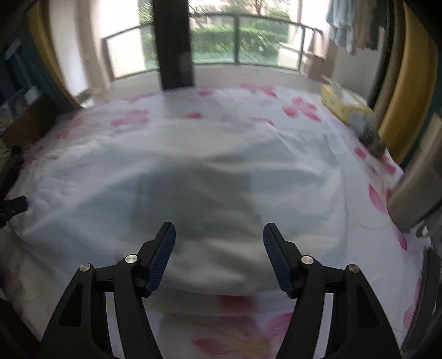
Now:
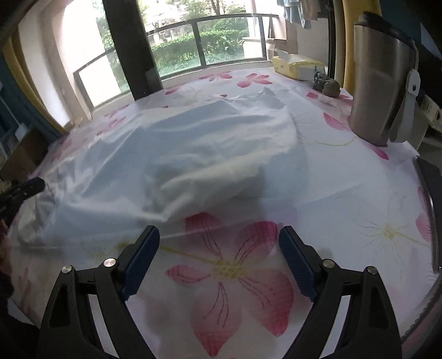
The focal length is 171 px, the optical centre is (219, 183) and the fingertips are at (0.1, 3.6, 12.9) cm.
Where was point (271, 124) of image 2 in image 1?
[325, 191]
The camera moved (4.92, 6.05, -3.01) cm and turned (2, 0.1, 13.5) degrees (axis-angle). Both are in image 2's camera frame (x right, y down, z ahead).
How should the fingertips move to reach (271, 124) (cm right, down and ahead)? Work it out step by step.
Match in image 1: (325, 191)
Lens distortion: too large to triangulate
Depth by eye ≈ 20.7 cm
Right of the camera ≈ 6.8 cm
Down from the camera ≈ -7.8 cm
From the fingertips = (right, down, depth) - fingertips = (6.8, -7.8, 20.7) - (0.1, 3.6, 12.9) = (6.7, -11.4, 7.8) cm
Would closing now pinch that exact spot? no
